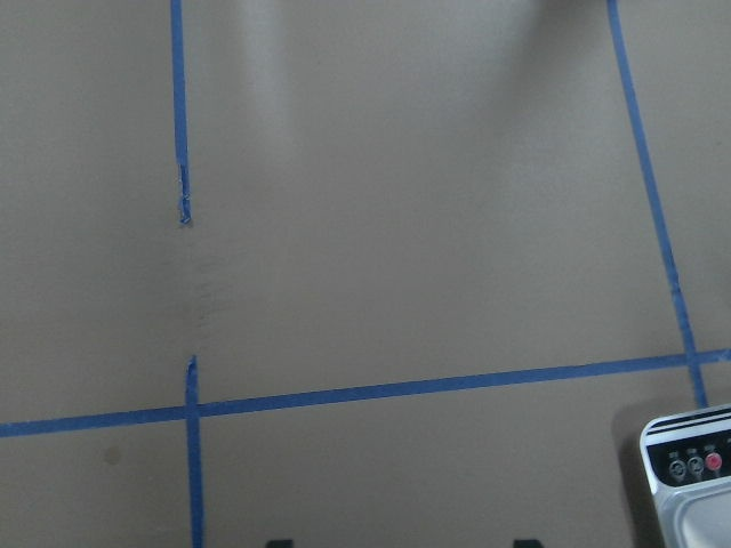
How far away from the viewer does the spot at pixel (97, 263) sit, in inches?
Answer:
16.6 in from the camera.
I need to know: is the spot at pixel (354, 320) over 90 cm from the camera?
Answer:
nope
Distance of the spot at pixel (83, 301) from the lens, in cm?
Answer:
41.6 cm from the camera.
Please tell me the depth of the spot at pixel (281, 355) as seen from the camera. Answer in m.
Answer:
I'd estimate 0.417 m.
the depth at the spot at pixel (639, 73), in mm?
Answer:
It's about 486 mm away.
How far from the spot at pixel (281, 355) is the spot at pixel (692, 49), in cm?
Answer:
Close to 46.9 cm.
